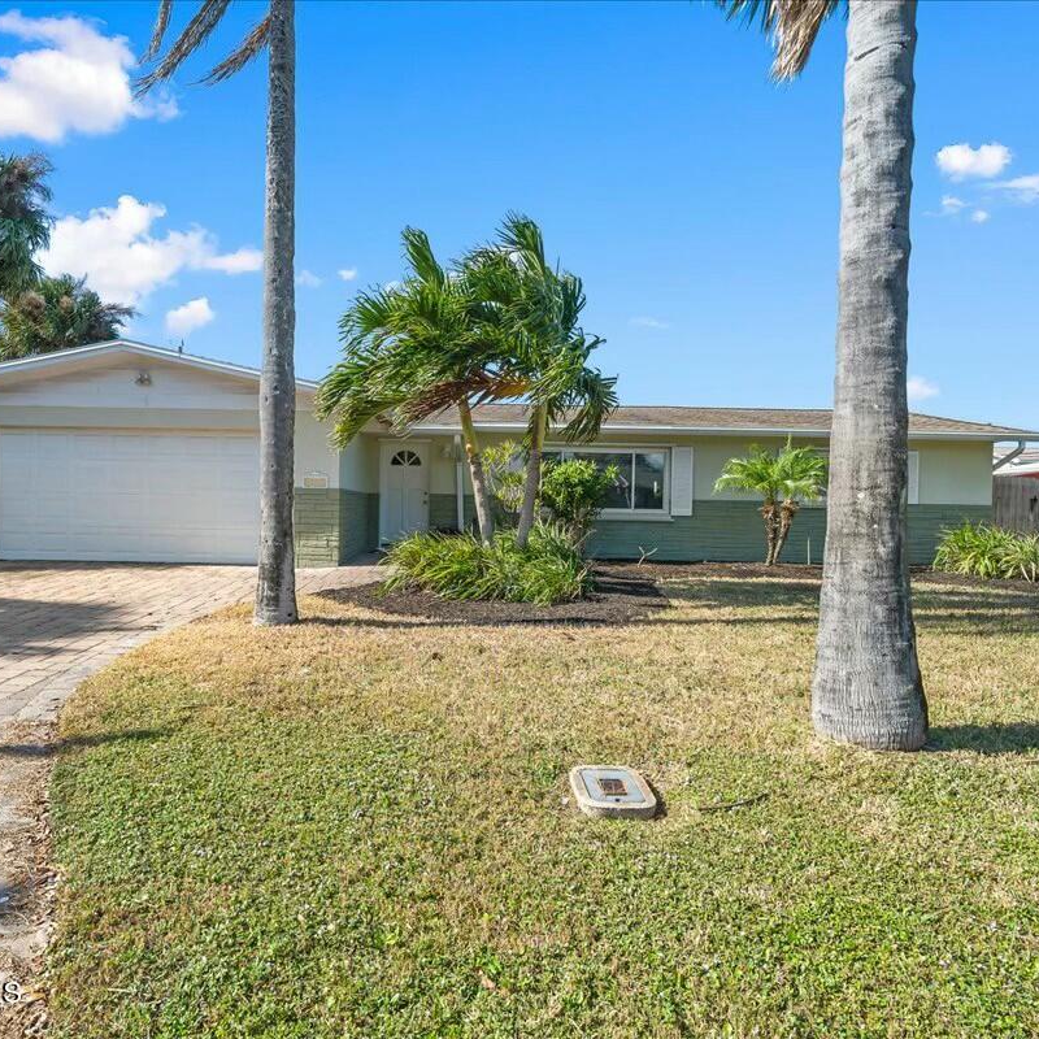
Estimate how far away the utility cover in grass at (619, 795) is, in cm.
352.0
